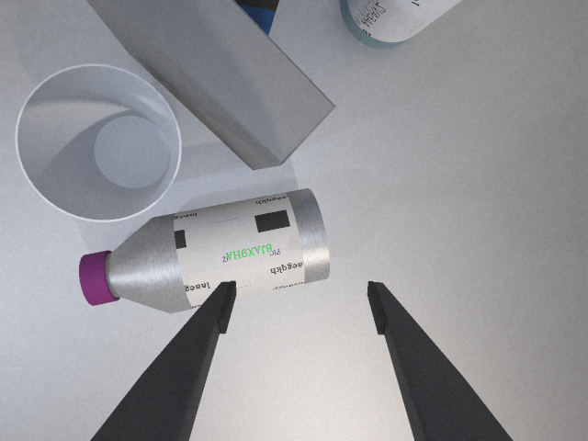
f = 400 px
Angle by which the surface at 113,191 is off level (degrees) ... 78
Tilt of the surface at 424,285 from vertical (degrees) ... 90
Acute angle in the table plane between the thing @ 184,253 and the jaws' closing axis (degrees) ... 10
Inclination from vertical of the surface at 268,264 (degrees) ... 78
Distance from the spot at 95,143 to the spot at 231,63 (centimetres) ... 16.2
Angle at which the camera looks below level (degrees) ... 79
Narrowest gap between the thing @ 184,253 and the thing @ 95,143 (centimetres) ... 1.2
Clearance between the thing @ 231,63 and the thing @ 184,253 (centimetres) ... 1.7
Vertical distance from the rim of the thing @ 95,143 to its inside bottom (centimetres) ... 6.5
